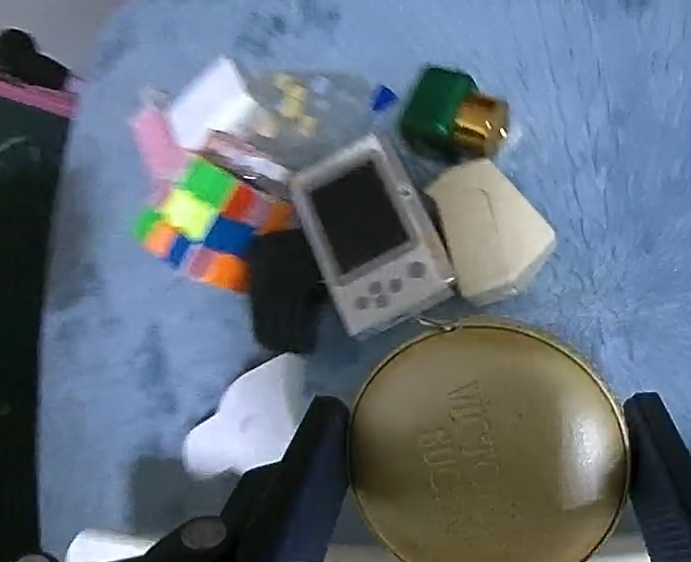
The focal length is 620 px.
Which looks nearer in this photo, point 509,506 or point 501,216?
point 509,506

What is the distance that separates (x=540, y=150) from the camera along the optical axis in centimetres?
27.4

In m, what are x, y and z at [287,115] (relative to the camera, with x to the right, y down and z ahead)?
(-0.032, -0.085, 0.318)

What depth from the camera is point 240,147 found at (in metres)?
0.31

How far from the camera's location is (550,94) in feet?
0.91

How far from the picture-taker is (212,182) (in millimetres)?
298

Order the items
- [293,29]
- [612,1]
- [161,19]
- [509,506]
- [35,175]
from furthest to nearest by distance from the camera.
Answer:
[35,175] → [161,19] → [293,29] → [612,1] → [509,506]

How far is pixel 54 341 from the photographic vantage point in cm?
41.7

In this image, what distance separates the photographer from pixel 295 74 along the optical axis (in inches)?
12.80

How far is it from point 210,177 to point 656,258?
0.687 feet

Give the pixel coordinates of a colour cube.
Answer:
[202,222]

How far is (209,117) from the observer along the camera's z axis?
1.134ft

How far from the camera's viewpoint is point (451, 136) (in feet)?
0.88

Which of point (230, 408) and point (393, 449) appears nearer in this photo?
point (393, 449)

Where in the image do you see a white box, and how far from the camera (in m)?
(210, 99), 0.351 m

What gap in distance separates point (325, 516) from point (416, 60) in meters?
0.27

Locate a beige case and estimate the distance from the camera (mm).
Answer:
(489,227), 253 mm

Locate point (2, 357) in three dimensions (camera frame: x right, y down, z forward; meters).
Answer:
(-0.332, 0.074, 0.529)

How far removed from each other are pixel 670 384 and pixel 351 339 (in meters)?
0.15

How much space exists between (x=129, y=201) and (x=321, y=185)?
17.5 cm

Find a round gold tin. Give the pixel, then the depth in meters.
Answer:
[489,455], 0.098 meters
